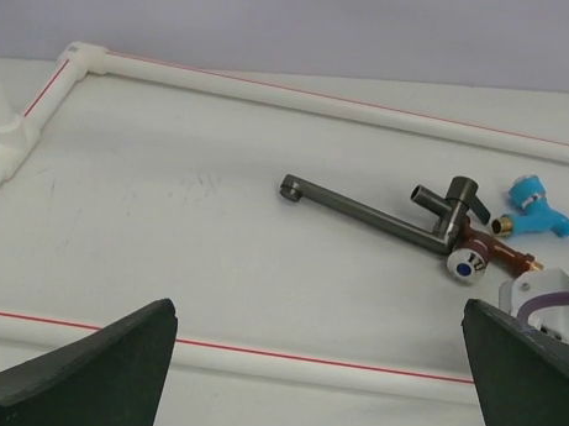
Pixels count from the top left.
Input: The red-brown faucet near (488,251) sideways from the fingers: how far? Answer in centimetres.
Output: 17.4 cm to the right, more or less.
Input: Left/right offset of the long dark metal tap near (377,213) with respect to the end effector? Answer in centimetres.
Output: Something like 5.8 cm to the right.
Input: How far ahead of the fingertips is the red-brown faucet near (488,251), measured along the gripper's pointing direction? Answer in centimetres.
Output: 24.4 cm ahead.
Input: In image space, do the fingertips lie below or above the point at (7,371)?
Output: In the image, the fingertips are above the point at (7,371).
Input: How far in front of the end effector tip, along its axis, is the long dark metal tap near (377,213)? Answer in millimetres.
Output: Still 285 mm.
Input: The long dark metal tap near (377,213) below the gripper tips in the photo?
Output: No.
